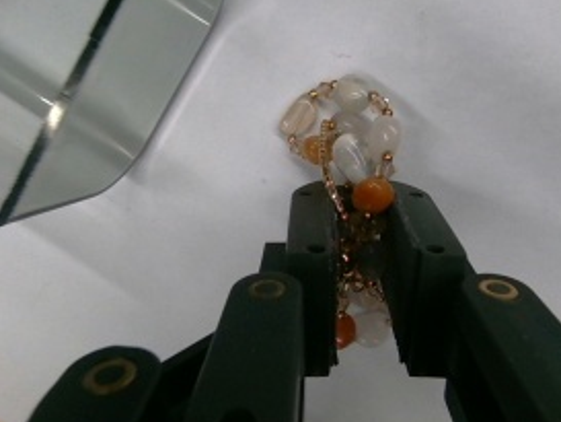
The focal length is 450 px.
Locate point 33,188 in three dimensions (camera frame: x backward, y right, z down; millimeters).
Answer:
(-81, -42, -4)

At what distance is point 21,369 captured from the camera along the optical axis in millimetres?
135

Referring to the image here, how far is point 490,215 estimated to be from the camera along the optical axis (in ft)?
0.365

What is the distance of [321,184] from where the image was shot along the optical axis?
9.7 centimetres

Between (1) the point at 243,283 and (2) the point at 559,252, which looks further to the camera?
(2) the point at 559,252

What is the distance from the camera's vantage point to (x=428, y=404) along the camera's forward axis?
123mm

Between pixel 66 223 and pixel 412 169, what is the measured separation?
9.3cm

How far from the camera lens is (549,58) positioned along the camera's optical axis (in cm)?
10.3

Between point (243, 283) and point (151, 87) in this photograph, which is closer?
point (243, 283)

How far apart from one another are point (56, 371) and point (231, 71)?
0.322 ft

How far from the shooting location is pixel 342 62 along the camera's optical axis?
109 millimetres

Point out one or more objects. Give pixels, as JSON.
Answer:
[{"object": "beaded bracelet", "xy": [348, 143]}]

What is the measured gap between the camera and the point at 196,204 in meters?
0.120

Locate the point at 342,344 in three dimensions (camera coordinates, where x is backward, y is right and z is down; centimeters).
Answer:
(-9.8, 1.4, 2.9)

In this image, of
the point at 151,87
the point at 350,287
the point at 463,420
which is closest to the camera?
the point at 463,420

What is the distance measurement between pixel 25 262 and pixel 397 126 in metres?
0.106

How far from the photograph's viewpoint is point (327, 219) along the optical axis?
0.084 metres

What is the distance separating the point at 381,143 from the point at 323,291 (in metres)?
0.038
